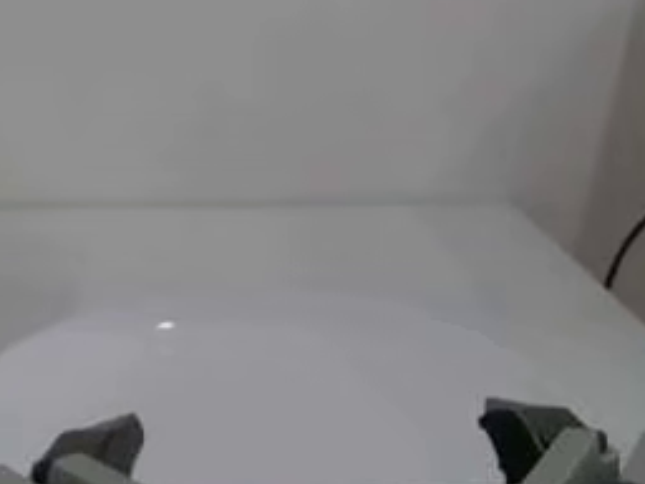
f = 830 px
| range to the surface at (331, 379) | 48.5cm. |
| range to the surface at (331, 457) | 41.4cm. |
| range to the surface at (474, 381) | 48.3cm. |
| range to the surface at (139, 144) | 75.2cm. |
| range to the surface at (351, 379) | 48.6cm. |
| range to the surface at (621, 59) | 79.6cm. |
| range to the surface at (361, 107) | 77.4cm. |
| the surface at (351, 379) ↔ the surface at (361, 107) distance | 35.3cm. |
